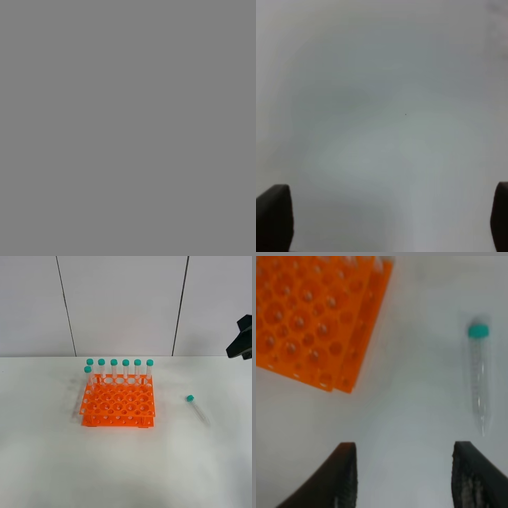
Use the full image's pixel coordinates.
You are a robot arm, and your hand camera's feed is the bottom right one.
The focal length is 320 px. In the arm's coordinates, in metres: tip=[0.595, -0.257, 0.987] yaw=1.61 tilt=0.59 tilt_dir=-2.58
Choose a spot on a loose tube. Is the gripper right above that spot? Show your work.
Loose tube: pixel (480, 382)
Going straight down, the gripper lands at: (459, 433)
Offset right in the image ≈ 0.023 m
Offset up in the image ≈ 0.055 m
Image right, in the arm's axes = (cos(yaw), sin(yaw)) = (cos(1.61), sin(1.61)) = (-0.039, 0.999)
Image up, in the arm's axes = (-sin(yaw), cos(yaw)) = (-0.999, -0.039)
Move = offset right · image right + offset up · image up = 0.023 · (-0.039, 0.999) + 0.055 · (-0.999, -0.039) = (-0.056, 0.021) m
New position = tip + move = (0.595, -0.257) + (-0.056, 0.021) = (0.539, -0.236) m
Length of the move = √((-0.056)² + 0.021²) = 0.060 m
Lined up (within 0.02 m)? 0.060 ≥ 0.02, so no
